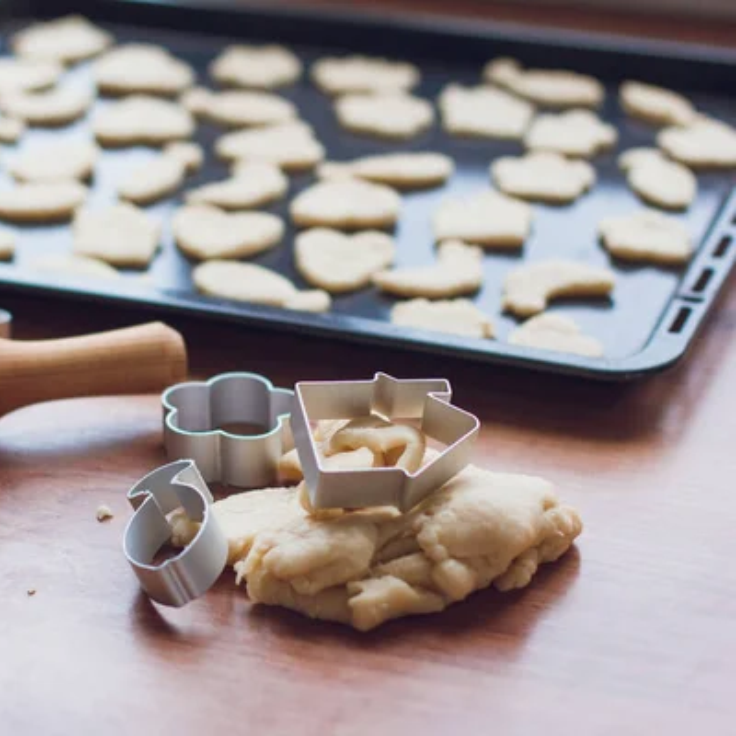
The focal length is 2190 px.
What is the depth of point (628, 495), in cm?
69.6
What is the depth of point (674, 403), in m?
0.745
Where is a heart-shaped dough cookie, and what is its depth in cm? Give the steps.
Location: (225, 232)
Endpoints: (173, 230), (282, 234)
Span in pixels = sqrt((282 - 173)^2 + (234 - 230)^2) = 109 px
True span: about 4.2 cm
Depth = focal length * true span / span in pixels = 2190 * 4.2 / 109 = 84.4 cm
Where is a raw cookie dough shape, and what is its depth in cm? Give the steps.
Location: (254, 286)
Endpoints: (192, 271), (328, 302)
Span in pixels = sqrt((328 - 192)^2 + (302 - 271)^2) = 139 px
True span: about 5.2 cm
Depth = focal length * true span / span in pixels = 2190 * 5.2 / 139 = 81.9 cm
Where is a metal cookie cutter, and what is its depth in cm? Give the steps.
Location: (394, 409)
Endpoints: (295, 444), (477, 433)
Span in pixels = sqrt((477 - 295)^2 + (444 - 433)^2) = 182 px
True span: about 5.6 cm
Depth = focal length * true span / span in pixels = 2190 * 5.6 / 182 = 67.4 cm
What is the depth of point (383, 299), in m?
0.816
